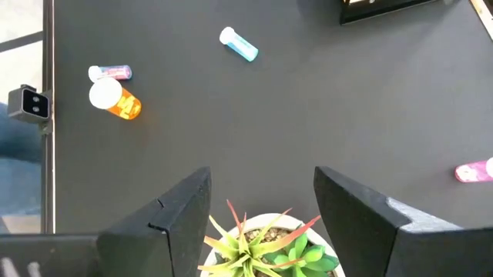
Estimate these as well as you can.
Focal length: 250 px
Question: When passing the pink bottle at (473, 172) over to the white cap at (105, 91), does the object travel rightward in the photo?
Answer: no

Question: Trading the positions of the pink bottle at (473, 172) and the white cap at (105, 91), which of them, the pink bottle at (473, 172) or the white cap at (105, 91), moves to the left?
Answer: the pink bottle

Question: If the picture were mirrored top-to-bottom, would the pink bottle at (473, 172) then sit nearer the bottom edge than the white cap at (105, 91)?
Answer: no

